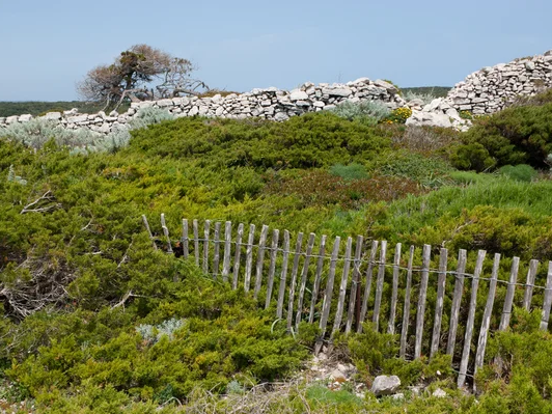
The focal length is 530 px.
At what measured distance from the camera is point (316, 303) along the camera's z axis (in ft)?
17.9

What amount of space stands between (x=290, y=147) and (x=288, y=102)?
7090mm

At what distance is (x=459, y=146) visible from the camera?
36.6ft

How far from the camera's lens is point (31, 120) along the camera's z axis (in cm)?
1576

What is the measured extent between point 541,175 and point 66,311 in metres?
9.17

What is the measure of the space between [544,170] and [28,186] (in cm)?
990

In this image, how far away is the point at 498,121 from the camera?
11.6 m

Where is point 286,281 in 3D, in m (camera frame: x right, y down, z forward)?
(0.12, 0.80, 5.62)

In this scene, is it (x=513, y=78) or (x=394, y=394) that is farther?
(x=513, y=78)

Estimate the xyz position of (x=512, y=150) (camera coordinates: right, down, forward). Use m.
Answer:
(4.96, -1.18, 11.17)

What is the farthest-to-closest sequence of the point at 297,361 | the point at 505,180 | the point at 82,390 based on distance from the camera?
1. the point at 505,180
2. the point at 297,361
3. the point at 82,390

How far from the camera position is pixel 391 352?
462cm

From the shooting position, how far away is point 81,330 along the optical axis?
4686 millimetres

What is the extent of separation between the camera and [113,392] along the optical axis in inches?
154

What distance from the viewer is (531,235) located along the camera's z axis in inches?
205

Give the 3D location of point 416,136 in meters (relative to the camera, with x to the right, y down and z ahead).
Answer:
(3.50, -1.76, 13.19)

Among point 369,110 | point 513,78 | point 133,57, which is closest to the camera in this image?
point 369,110

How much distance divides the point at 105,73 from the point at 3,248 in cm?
2415

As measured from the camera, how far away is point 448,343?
4.50m

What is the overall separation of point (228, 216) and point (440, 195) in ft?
9.76

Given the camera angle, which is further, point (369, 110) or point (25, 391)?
point (369, 110)

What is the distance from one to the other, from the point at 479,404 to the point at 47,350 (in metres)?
3.36

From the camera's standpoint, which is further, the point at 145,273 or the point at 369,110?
the point at 369,110
